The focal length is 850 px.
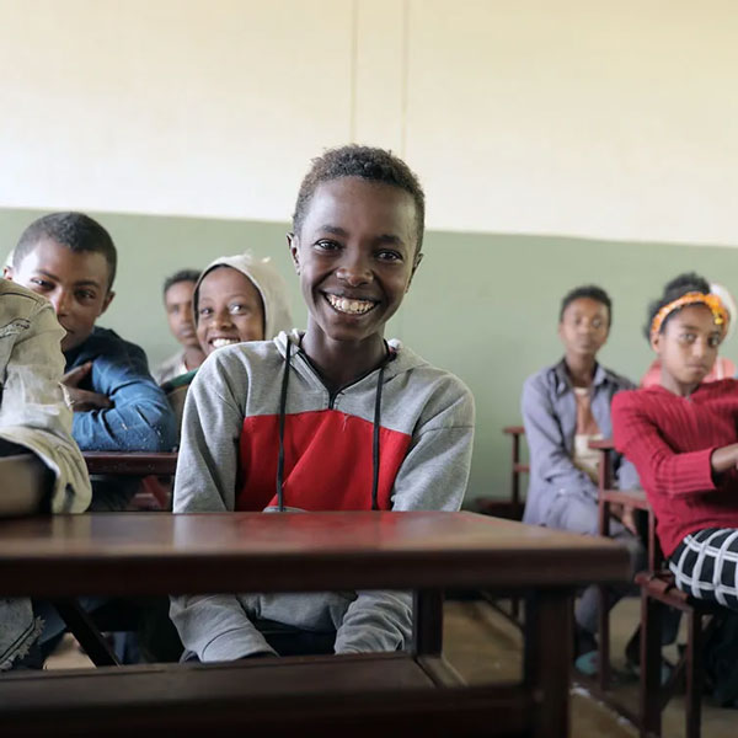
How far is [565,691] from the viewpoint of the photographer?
1.90 ft

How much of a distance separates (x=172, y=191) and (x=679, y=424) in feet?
8.41

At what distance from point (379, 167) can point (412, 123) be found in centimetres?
305

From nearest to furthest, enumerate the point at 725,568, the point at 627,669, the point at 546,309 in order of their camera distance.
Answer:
the point at 725,568 → the point at 627,669 → the point at 546,309

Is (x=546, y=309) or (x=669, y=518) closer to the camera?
(x=669, y=518)

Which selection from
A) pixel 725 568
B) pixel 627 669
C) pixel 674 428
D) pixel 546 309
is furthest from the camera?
pixel 546 309

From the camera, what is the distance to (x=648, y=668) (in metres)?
2.19

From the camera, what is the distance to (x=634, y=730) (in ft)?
7.36

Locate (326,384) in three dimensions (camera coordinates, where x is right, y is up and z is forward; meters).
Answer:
(-0.06, -0.02, 1.22)

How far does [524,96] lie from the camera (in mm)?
4199

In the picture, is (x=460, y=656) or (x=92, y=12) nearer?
(x=460, y=656)

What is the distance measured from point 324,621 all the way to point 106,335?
1.26 m

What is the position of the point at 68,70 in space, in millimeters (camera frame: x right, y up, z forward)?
(-1370, 1359, 3859)

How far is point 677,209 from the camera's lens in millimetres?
4332

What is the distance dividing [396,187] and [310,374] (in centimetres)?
29

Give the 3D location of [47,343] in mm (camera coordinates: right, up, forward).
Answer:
(-416, 33, 1096)

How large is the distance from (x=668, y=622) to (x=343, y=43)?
2.93m

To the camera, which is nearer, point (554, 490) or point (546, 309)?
point (554, 490)

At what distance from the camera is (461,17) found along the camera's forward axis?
13.6 ft

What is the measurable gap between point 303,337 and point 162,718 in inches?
31.5

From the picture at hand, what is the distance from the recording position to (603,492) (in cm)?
260

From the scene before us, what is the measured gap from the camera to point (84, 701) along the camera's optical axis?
62 cm

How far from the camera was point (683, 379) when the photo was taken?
2434 millimetres
